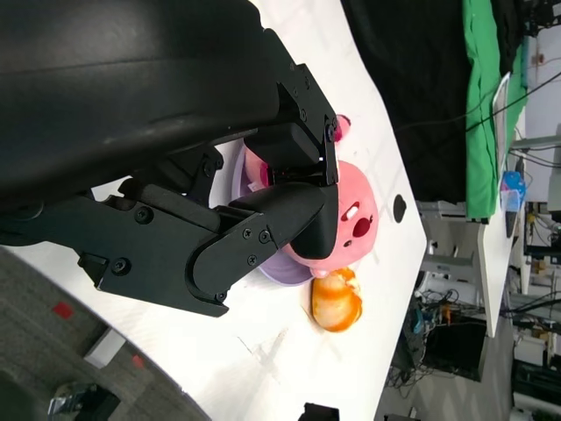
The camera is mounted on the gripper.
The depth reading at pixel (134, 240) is 3.3 inches.
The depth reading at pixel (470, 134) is 34.8 inches.
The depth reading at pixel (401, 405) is 99.7 inches.
